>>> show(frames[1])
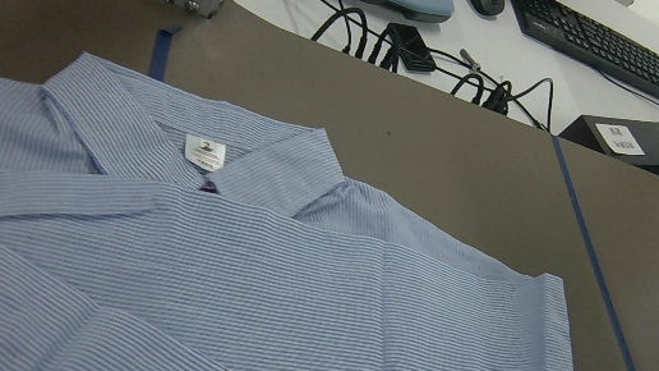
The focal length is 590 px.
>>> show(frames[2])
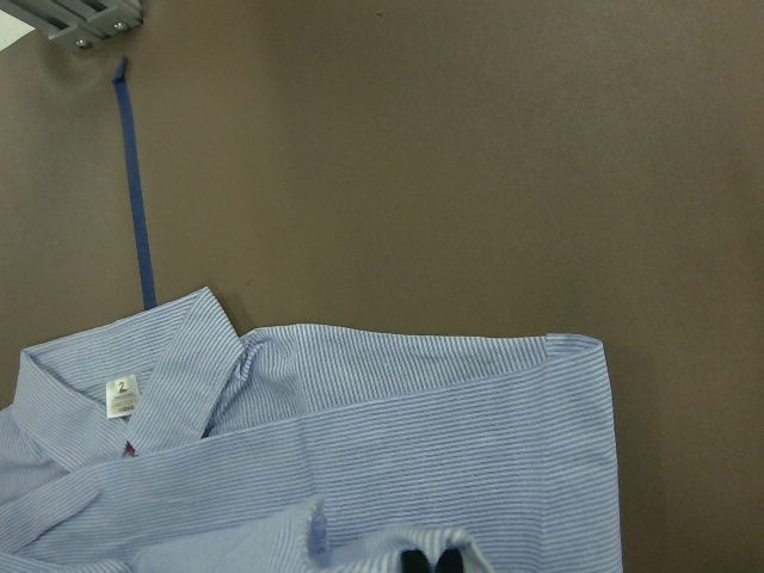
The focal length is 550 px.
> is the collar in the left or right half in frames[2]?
Left.
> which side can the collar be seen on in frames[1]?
Left.
